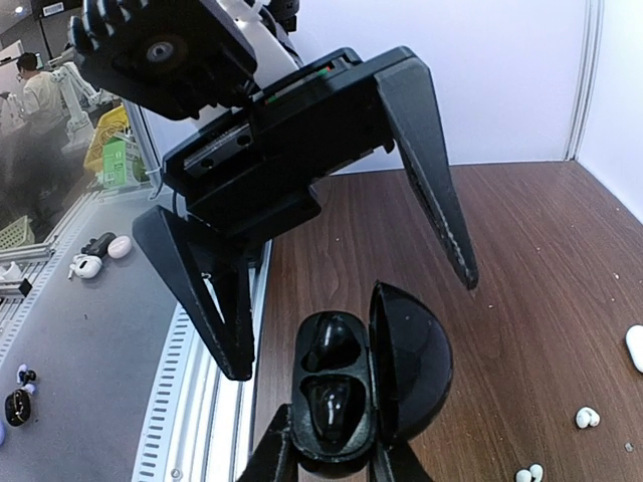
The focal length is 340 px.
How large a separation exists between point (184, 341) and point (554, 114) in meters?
0.881

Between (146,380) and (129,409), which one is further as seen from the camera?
(146,380)

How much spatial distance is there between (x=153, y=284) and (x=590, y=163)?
0.962 meters

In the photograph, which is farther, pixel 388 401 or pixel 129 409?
pixel 129 409

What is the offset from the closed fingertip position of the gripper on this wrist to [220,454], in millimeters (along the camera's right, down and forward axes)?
(-107, 160, 190)

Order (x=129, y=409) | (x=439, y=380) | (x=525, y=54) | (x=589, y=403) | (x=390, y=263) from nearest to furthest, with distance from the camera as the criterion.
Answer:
(x=439, y=380), (x=589, y=403), (x=129, y=409), (x=390, y=263), (x=525, y=54)

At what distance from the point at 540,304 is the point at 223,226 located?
40.2cm

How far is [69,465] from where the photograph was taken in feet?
0.833

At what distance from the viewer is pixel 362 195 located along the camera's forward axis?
2.006 ft

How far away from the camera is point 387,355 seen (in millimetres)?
74

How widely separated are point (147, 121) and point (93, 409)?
0.573 metres

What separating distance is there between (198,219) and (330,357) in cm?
10.4

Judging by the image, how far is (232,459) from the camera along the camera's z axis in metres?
0.278

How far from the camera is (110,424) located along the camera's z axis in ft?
0.990

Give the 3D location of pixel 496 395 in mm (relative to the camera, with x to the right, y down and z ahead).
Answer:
(179, 164, 301)

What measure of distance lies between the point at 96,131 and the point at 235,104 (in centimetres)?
104.1

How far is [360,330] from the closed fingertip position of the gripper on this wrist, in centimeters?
3.1

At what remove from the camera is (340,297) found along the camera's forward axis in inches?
17.03

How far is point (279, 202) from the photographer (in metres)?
0.163

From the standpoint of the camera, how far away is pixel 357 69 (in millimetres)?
116

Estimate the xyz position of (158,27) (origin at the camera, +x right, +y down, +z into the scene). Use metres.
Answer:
(-0.039, -0.050, 0.063)

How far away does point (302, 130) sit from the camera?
128 mm

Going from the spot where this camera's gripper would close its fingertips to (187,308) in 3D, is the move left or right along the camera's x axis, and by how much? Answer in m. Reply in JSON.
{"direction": "left", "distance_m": 0.054}

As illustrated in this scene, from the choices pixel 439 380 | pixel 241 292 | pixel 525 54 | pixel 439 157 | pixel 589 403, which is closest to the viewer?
pixel 439 380

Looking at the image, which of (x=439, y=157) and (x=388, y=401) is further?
(x=439, y=157)

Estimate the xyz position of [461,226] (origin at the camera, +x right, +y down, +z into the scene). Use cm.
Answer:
(4.2, -0.4, 10.0)

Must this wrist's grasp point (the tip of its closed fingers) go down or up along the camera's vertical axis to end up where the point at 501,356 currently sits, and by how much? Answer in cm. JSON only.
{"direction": "down", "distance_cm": 7.9}
